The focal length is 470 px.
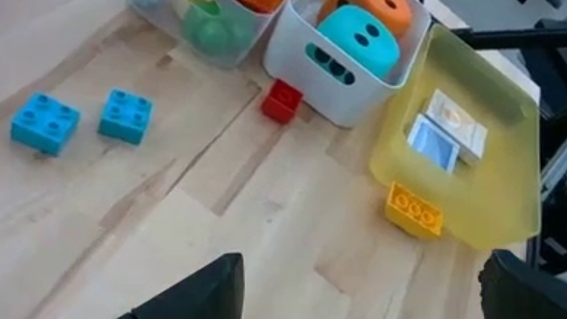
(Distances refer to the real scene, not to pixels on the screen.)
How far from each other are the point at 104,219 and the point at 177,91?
0.144 m

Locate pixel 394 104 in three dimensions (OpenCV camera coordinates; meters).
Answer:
(0.129, -0.064, 0.543)

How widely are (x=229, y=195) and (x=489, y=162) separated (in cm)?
35.8

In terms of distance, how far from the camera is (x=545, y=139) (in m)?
0.670

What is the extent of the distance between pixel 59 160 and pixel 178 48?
16.8 centimetres

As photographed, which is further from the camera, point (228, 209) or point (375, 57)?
point (375, 57)

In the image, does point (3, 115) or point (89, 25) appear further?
point (89, 25)

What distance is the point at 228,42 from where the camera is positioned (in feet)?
1.520

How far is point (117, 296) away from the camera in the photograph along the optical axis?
316 mm

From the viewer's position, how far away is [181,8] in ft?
1.476

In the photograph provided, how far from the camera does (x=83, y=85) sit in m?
0.396

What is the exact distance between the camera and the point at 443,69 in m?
0.636

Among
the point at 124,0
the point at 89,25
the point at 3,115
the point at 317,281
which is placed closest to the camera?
the point at 3,115

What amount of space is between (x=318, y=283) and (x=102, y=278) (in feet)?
0.549

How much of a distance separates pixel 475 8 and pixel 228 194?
2.974 ft

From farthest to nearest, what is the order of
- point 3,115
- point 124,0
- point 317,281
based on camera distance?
point 124,0 > point 317,281 > point 3,115

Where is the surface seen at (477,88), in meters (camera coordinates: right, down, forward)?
(0.269, -0.099, 0.642)

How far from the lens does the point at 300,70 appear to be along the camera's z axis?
1.592ft

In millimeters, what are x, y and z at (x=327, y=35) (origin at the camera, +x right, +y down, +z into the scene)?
(43, -119, 461)

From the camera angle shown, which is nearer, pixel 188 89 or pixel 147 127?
pixel 147 127

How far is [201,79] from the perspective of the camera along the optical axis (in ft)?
1.501

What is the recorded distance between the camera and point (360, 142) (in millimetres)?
513

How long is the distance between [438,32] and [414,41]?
0.101m
